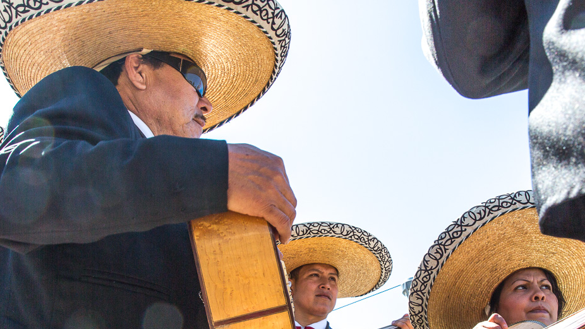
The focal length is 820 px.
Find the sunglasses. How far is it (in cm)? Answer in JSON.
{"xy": [184, 69], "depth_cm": 180.0}
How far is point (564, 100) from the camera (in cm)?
103.6
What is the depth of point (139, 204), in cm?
128.9
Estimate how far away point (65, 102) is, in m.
1.419
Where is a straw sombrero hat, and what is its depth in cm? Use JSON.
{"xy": [495, 259], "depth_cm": 248.7}
